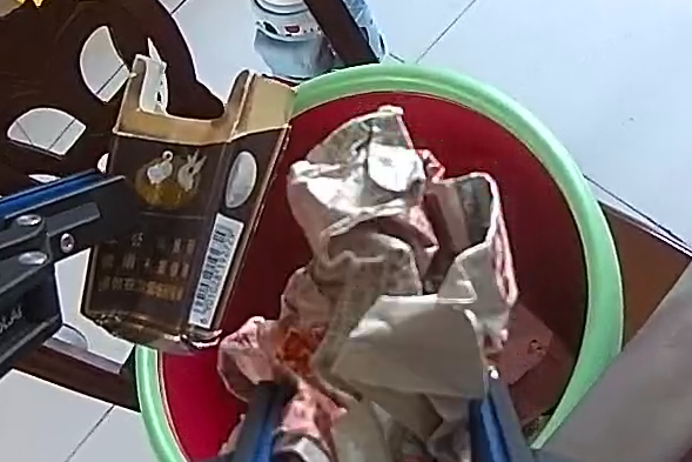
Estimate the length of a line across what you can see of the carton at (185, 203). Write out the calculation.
Actual size ≈ 7.4 cm
Opposite edges: (154, 348), (204, 120)
Size in the image = √((204 − 154)² + (348 − 120)²) = 233 px
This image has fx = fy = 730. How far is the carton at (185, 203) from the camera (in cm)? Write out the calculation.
Depth = focal length × actual size / size in the image = 730 × 7.4 / 233 = 23.2 cm
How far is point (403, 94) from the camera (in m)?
0.368
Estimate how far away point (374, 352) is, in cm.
10.8
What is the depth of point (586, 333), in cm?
28.9
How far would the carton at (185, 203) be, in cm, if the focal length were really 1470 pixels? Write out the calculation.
Depth = focal length × actual size / size in the image = 1470 × 7.4 / 233 = 46.7 cm
